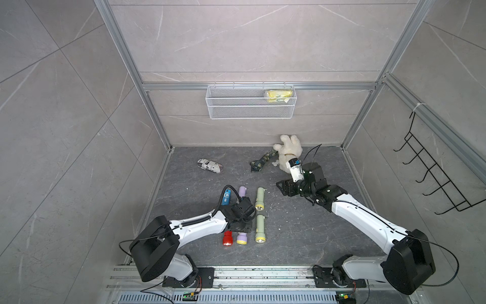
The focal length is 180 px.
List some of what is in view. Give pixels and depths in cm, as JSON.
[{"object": "yellow packet in basket", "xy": [275, 95], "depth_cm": 86.3}, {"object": "white wire mesh basket", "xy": [263, 102], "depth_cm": 91.3}, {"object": "metal base rail", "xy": [234, 285], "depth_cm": 74.4}]
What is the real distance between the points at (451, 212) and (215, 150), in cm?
110.4
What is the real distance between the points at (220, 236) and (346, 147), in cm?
99.7
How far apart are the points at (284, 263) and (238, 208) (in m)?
0.34
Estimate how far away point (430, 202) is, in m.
0.70
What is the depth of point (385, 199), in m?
0.93
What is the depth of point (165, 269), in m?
0.46
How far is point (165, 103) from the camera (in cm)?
102.5
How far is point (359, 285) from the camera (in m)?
0.73
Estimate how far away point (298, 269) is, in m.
0.79
